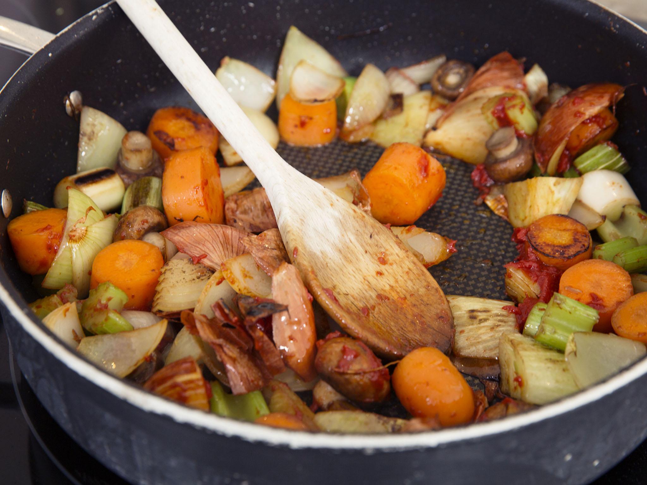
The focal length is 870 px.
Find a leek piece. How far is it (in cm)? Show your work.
Location: (533, 370)
Opposite edges: (499, 347), (570, 394)
Apparent span = sqrt((570 - 499)^2 + (394 - 347)^2) = 85 px
Real span: about 3.6 cm
Depth = focal length * real span / apparent span = 870 * 3.6 / 85 = 36.8 cm
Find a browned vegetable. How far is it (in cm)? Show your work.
Location: (571, 120)
Opposite edges: (535, 159), (607, 83)
Apparent span = sqrt((607 - 535)^2 + (159 - 83)^2) = 105 px
Real span: about 5.7 cm
Depth = focal length * real span / apparent span = 870 * 5.7 / 105 = 47.2 cm
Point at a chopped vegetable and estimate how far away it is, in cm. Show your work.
Location: (123, 348)
Opposite edges: (83, 355), (163, 335)
Apparent span = sqrt((163 - 83)^2 + (355 - 335)^2) = 82 px
Real span: about 3.4 cm
Depth = focal length * real span / apparent span = 870 * 3.4 / 82 = 36.1 cm
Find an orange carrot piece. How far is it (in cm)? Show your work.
Location: (433, 387)
Opposite edges: (400, 360), (471, 420)
Apparent span = sqrt((471 - 400)^2 + (420 - 360)^2) = 93 px
Real span: about 3.7 cm
Depth = focal length * real span / apparent span = 870 * 3.7 / 93 = 34.6 cm
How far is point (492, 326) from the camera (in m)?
0.40
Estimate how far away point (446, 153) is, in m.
0.51
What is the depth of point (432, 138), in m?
0.50
